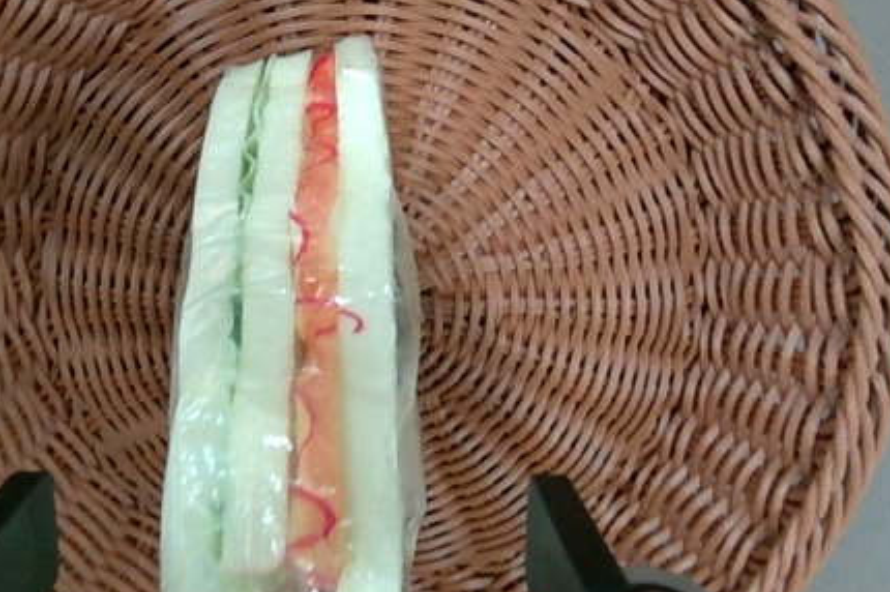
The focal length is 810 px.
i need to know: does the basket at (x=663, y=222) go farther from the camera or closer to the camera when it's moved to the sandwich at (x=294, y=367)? Closer.
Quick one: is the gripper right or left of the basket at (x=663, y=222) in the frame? Left.
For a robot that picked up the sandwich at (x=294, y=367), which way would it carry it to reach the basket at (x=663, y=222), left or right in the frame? Right.
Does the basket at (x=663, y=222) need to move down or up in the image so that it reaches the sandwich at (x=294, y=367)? Down.
